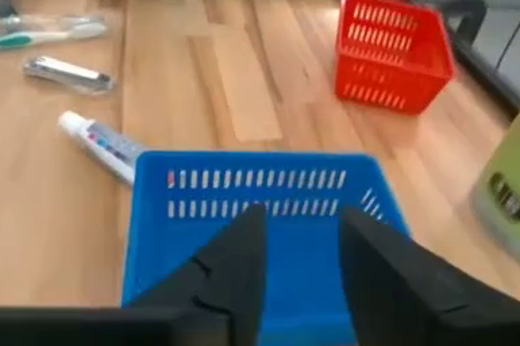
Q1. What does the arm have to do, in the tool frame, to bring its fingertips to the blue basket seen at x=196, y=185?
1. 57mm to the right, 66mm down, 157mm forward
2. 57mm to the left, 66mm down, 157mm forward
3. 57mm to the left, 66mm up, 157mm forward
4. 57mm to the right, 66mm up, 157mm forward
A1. 2

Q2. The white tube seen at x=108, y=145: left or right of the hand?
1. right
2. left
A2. 2

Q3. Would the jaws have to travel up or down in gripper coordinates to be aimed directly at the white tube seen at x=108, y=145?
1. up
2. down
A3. 2

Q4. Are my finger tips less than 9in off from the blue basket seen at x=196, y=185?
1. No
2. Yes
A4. 2

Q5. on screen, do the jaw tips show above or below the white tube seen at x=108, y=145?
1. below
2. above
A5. 1

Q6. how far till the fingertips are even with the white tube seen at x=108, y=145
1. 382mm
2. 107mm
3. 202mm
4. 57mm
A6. 3

